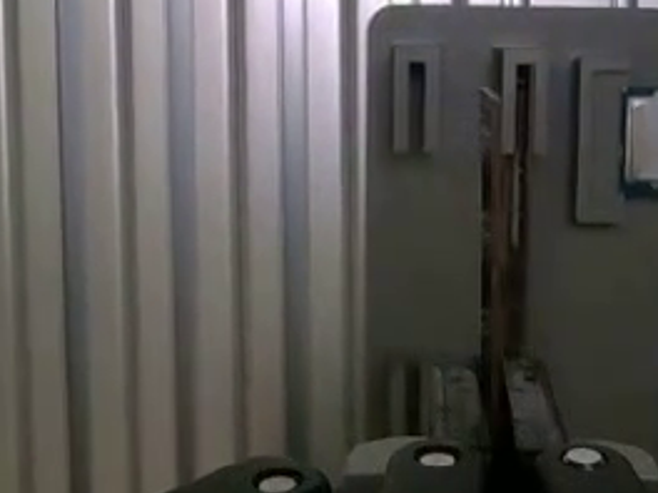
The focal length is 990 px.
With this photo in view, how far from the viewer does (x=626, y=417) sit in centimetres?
35.9

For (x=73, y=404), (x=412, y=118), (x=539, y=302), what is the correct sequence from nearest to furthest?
(x=412, y=118) < (x=539, y=302) < (x=73, y=404)

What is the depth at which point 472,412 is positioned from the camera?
145 mm

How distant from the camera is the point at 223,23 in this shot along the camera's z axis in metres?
0.347

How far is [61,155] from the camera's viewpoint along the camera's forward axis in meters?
0.359

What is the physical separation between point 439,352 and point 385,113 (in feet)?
0.289

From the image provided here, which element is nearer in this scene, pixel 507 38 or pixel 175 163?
pixel 507 38

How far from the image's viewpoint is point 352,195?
35.7 centimetres

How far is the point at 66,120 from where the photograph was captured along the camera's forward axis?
357mm

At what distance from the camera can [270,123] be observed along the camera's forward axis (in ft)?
1.159

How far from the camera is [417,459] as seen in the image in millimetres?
122

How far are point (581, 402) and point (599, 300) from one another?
0.125 ft

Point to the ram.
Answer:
[494, 232]

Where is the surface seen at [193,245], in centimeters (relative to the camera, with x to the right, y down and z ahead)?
(-4.8, -0.1, 36.4)

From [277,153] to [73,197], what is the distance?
75 mm

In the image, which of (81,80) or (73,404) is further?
(73,404)

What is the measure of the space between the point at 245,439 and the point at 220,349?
1.37 inches

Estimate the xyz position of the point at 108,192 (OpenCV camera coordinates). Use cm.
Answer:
(-7.8, -2.0, 36.2)
